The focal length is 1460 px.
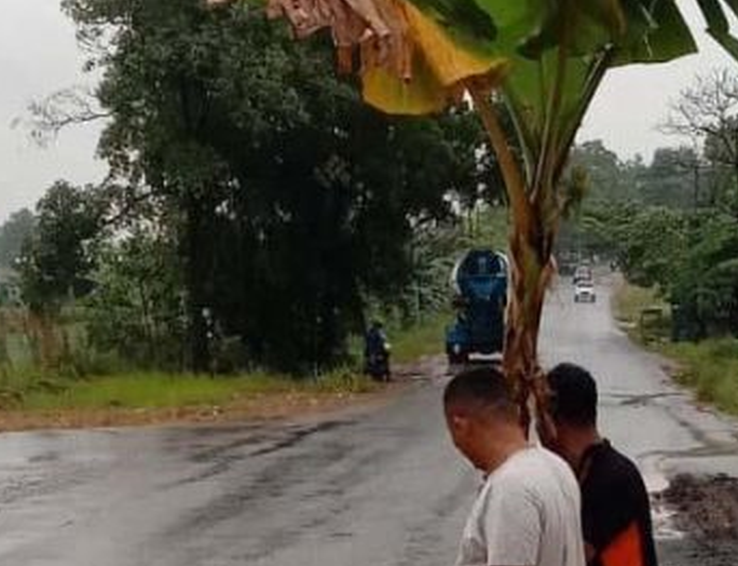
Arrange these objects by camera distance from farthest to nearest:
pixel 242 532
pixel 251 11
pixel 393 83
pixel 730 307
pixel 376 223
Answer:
pixel 730 307 > pixel 376 223 > pixel 251 11 > pixel 242 532 > pixel 393 83

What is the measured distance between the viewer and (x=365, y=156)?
113ft

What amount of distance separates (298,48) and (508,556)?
2834 cm

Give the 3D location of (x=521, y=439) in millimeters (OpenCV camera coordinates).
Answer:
(444, 456, 4225)

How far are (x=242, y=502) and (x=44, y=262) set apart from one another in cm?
2342

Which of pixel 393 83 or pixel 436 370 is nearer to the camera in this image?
pixel 393 83

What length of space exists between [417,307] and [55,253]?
2721cm

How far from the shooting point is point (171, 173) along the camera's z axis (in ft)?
106

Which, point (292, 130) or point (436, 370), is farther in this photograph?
point (436, 370)

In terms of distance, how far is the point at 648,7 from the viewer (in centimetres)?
524

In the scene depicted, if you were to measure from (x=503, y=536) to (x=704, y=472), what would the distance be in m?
13.7

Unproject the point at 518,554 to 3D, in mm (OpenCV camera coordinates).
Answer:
(397, 717, 3817)

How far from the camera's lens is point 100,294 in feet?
122

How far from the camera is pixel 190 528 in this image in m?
13.1

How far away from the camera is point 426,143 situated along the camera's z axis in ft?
116

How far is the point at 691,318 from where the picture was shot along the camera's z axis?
171 ft

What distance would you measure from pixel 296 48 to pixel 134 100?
12.5ft

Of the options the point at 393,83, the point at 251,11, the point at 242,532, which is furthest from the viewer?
the point at 251,11

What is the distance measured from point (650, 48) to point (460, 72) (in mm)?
1367

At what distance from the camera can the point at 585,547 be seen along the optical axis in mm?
4503

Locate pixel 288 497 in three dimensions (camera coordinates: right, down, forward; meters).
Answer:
(-0.85, 2.25, 15.20)

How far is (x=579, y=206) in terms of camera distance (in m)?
5.68

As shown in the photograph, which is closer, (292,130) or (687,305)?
(292,130)
